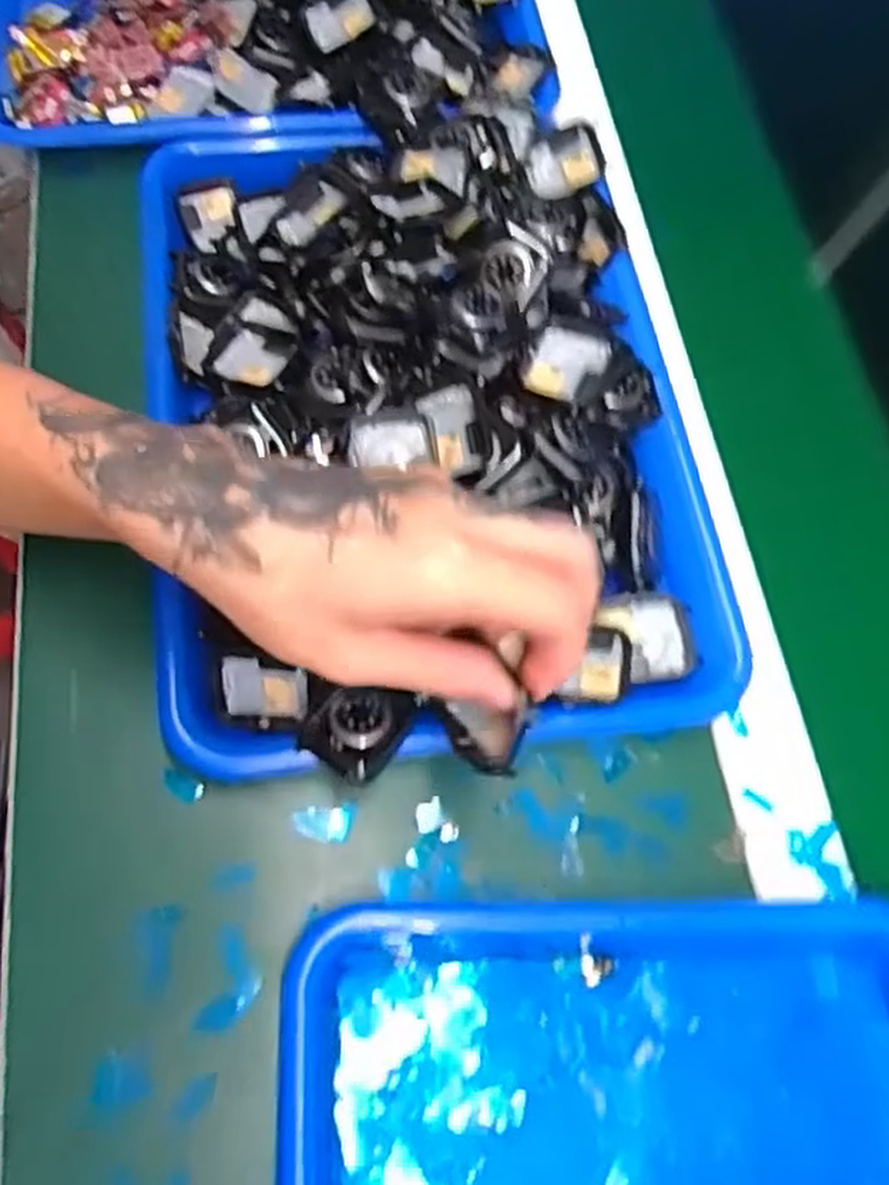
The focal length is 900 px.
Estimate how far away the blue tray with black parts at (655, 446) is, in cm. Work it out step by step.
Edge pixels: (317, 128), (313, 769)
Real span ≈ 30.6 cm
Span in the image = √((317 − 313)² + (769 − 128)²) = 641 px
Distance from the camera = focal length × real span ÷ span in the image = 900 × 30.6 ÷ 641 = 43.0 cm
